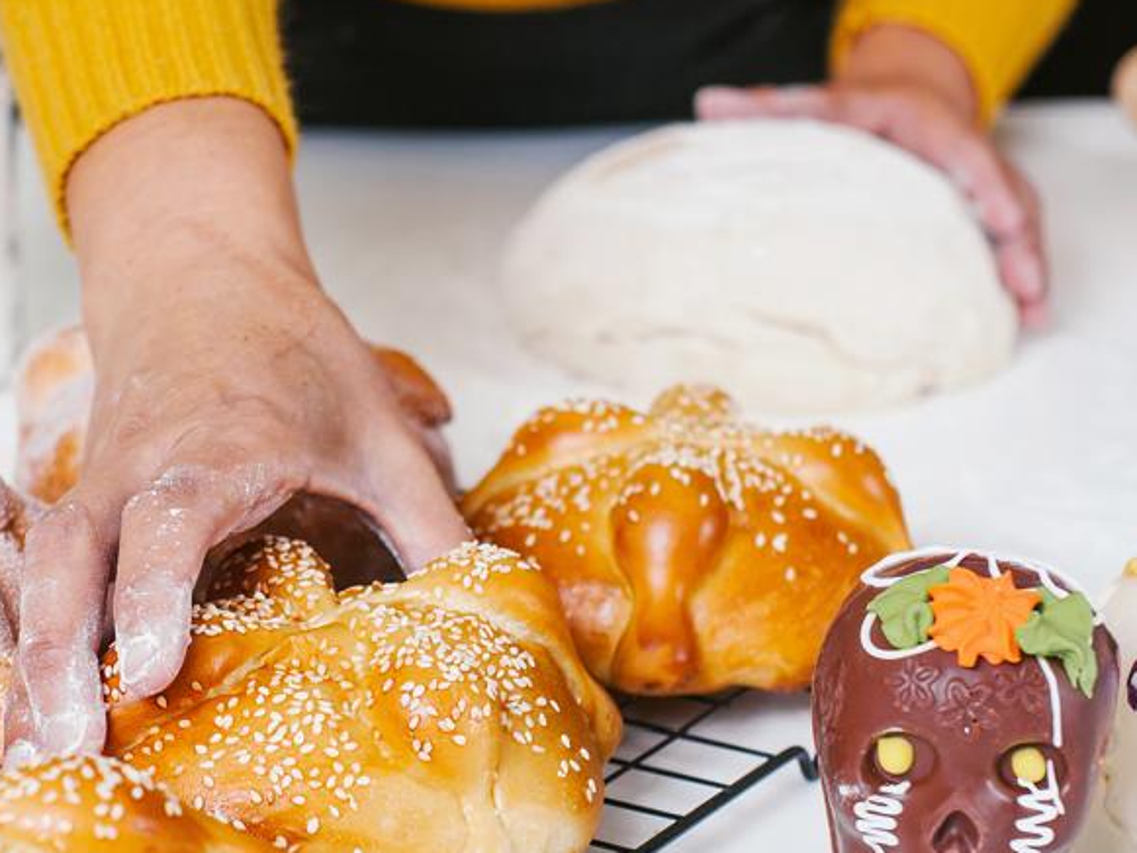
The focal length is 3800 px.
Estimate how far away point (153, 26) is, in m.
1.056
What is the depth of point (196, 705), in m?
0.882
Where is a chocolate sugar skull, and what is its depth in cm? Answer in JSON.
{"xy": [959, 758], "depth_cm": 82.7}
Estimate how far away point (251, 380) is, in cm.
95.6
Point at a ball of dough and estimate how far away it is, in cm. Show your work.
Location: (762, 270)
Edges: (511, 251), (1002, 286)
Span in the image = sqrt((1002 - 511)**2 + (286 - 251)**2) = 492 px
Real span ~ 15.6 cm
Depth = focal length * real span / span in the image = 3800 * 15.6 / 492 = 120.5 cm
